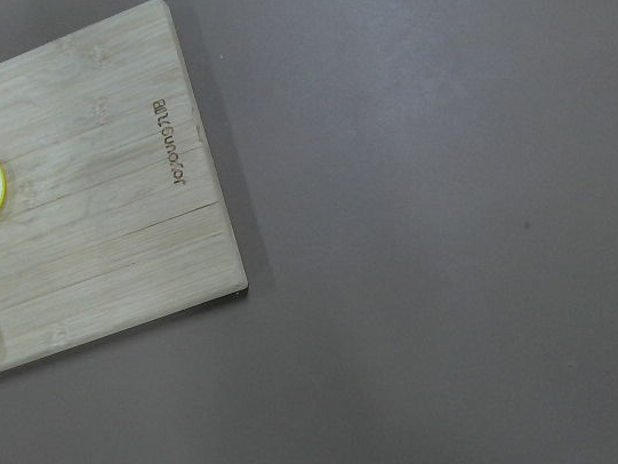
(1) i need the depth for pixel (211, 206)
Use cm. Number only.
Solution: 38.6
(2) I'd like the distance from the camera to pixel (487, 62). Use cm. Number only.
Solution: 38.1
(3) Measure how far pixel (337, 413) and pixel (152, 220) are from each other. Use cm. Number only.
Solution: 19.3
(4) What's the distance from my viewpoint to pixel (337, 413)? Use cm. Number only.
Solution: 36.1
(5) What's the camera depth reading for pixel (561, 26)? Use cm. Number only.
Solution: 37.6
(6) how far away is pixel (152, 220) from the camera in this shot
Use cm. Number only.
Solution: 39.2
